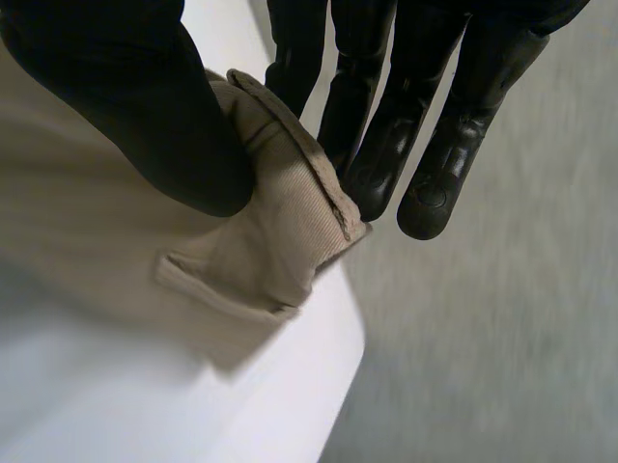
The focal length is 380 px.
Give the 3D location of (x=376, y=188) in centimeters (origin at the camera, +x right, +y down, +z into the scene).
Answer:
(2.3, -1.3, 12.3)

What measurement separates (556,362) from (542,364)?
0.020 m

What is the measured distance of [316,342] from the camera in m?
0.491

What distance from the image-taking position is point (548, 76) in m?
0.494

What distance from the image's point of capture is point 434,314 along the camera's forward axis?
621 millimetres

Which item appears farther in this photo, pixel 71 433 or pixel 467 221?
pixel 467 221

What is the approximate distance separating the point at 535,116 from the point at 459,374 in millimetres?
417

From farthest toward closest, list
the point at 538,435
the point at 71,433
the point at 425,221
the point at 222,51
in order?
the point at 538,435 → the point at 222,51 → the point at 71,433 → the point at 425,221

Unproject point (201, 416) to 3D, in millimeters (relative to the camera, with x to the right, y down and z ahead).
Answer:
(-79, 142, 286)

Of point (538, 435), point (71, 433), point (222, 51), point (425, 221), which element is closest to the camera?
point (425, 221)

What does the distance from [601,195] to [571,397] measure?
31.1 cm

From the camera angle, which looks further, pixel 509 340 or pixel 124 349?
pixel 509 340

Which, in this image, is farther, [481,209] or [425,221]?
[481,209]

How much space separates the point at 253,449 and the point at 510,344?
44.6 centimetres

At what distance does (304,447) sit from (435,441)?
1.253 ft

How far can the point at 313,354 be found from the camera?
1.552 feet

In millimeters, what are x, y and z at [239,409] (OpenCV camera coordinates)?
(-57, 157, 327)

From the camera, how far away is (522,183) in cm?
53.3

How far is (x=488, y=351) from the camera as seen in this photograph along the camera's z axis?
23.72 inches

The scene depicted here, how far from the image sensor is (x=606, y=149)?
48.9 cm

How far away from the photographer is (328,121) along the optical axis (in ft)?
0.455

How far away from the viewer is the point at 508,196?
54.3cm

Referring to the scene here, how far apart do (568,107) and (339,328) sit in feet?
1.426
